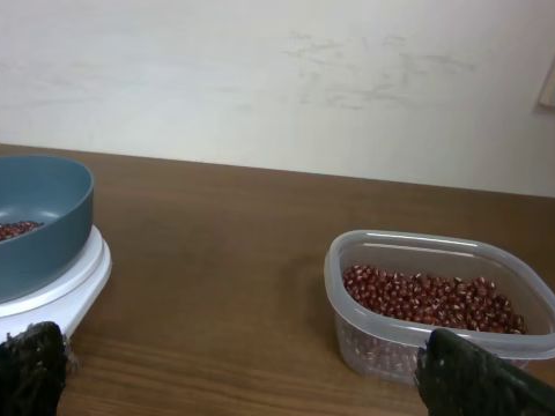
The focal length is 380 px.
Query: Order the surface at column 89, row 208 and the surface at column 517, row 58 by distance to the camera: which is closest?
Result: The surface at column 89, row 208, I think.
Query: Order the surface at column 96, row 188 and the surface at column 50, row 218 by distance to the camera: which is closest?
Result: The surface at column 50, row 218, I think.
Query: Order the surface at column 428, row 257 and the surface at column 43, row 311 by distance to the camera: which is closest?
Result: The surface at column 43, row 311, I think.
Query: distance camera the surface at column 294, row 35
Result: It's roughly 530 mm from the lens.
